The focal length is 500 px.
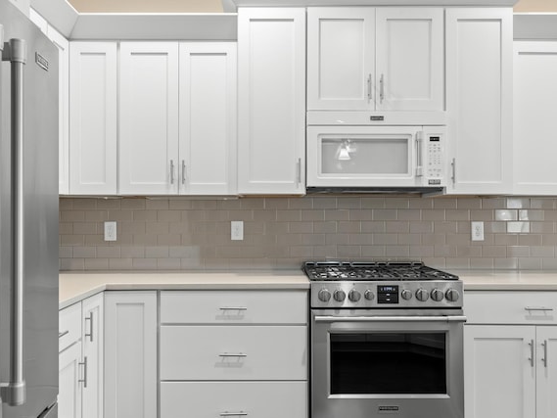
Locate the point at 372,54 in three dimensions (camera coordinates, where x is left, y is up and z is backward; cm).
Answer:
(-52, 86, -275)

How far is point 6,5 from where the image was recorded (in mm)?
1098

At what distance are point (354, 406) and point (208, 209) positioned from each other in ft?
4.80

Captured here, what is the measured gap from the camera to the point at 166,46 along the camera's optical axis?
2855mm

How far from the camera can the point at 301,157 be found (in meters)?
2.76

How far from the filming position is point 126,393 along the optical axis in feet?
8.25

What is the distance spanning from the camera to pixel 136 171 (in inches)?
112

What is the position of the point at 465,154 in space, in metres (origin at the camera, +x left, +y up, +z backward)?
(-1.04, 0.31, -2.77)

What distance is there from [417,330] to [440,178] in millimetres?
834

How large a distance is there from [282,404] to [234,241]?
3.50 feet

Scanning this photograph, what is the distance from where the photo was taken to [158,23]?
280cm

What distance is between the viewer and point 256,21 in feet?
9.06

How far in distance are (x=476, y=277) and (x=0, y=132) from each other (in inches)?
99.9

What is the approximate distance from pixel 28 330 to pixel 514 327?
7.48 ft

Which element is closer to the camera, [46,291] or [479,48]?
[46,291]

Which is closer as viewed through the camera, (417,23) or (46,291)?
(46,291)

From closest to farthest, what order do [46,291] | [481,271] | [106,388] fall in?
1. [46,291]
2. [106,388]
3. [481,271]

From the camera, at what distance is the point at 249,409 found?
8.28 ft

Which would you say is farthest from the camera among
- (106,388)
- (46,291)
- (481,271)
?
(481,271)

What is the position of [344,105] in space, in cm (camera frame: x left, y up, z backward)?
(-36, 57, -275)

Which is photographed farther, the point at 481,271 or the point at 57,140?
the point at 481,271

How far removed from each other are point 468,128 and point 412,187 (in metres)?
0.45

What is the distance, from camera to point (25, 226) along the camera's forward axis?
3.85ft
